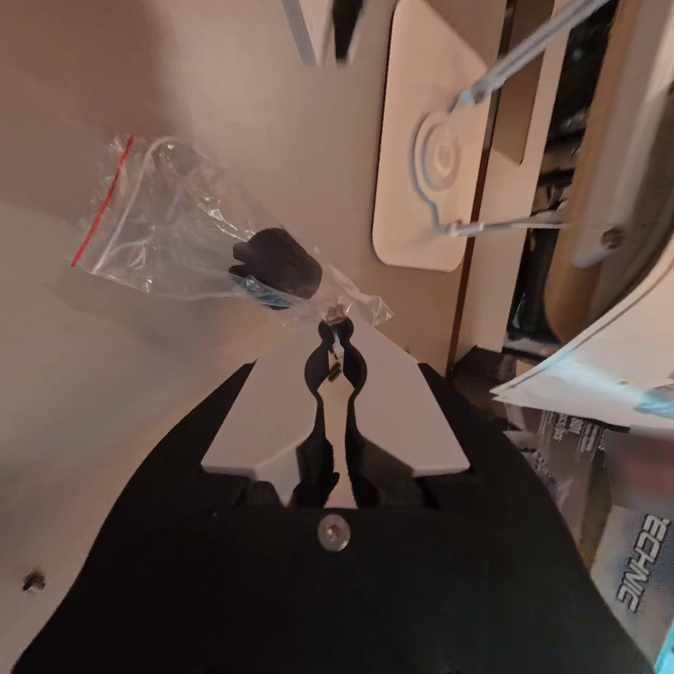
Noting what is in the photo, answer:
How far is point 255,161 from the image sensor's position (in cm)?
20.6

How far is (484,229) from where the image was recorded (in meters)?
0.200

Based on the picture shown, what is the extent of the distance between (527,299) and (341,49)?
127.7cm

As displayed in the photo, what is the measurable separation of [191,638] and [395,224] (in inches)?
12.30

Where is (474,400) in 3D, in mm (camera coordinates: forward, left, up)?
(403, -197, -90)

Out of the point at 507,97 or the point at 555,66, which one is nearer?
the point at 507,97

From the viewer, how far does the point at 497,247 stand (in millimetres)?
435

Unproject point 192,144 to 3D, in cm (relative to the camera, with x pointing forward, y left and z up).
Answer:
(18.0, 9.2, 12.3)

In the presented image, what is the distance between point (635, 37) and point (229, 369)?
0.322 m

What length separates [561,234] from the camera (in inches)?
7.55

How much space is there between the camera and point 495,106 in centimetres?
35.6

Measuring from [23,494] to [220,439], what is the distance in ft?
0.659

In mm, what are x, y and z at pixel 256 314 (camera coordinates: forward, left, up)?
(232, 66, 19)

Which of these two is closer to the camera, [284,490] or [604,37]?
[284,490]

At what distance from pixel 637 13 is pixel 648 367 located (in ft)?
0.654

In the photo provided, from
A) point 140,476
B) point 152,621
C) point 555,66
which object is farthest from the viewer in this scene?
point 555,66

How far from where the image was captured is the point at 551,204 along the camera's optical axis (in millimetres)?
2072

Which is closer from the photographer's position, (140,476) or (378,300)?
(140,476)

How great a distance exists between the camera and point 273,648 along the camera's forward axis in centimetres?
3.8

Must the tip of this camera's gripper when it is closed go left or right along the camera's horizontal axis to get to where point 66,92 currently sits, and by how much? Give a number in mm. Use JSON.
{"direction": "left", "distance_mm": 139}

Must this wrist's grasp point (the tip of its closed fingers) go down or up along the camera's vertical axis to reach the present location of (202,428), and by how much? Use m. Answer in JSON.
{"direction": "down", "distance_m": 0.038}

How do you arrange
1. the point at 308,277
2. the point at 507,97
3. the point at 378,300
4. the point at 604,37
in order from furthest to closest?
the point at 604,37 > the point at 507,97 > the point at 378,300 > the point at 308,277

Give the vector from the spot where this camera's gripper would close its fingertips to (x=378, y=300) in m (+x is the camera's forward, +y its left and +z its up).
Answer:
(0.008, -0.023, 0.006)

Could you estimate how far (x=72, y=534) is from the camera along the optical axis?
189mm

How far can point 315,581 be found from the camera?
0.044m

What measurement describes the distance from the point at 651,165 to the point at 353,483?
369mm

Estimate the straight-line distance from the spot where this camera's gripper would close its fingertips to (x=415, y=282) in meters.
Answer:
0.215
